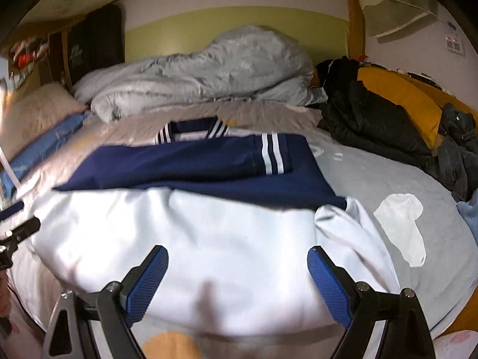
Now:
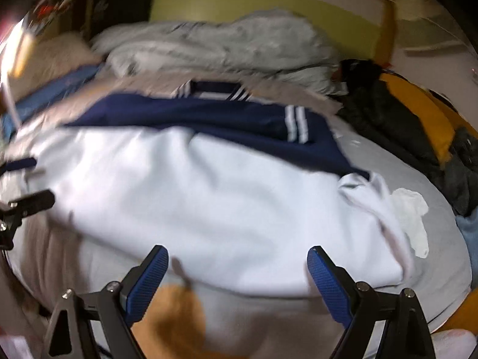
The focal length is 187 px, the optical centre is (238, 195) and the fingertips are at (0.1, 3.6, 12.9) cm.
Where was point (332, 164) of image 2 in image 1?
[304, 200]
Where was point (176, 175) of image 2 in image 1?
[159, 237]
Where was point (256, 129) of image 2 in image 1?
[232, 172]
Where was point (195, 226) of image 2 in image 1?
[179, 284]
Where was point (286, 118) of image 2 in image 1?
[262, 149]
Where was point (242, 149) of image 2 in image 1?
[217, 199]
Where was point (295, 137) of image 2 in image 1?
[272, 170]
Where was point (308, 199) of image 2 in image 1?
[283, 241]
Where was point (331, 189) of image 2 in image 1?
[306, 225]
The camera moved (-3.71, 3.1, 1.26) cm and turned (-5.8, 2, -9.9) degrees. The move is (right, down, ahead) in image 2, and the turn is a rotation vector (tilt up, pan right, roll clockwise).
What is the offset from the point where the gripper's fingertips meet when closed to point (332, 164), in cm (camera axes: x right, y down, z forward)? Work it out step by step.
Same point in image 1: (304, 200)
Lens distortion: too large to triangulate
Depth: about 18.2 cm
Right of the camera: about 10.3 cm
Down from the camera: about -3.4 cm
From the fingertips = (right, down, depth) - fingertips = (10.3, -3.4, 18.2) - (0.1, 3.6, 12.9) = (10.2, -7.0, 5.3) cm
Between the fingers? no
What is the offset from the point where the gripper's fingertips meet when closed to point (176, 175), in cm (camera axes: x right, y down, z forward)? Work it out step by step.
Same point in image 1: (159, 237)
Lens distortion: too large to triangulate
Depth: about 17.8 cm
Right of the camera: about -6.1 cm
Down from the camera: about -2.0 cm
From the fingertips = (right, down, depth) - fingertips = (-6.1, -2.0, 17.8) - (0.1, 3.6, 12.9) = (-6.2, -5.6, 4.9) cm
Between the fingers? no
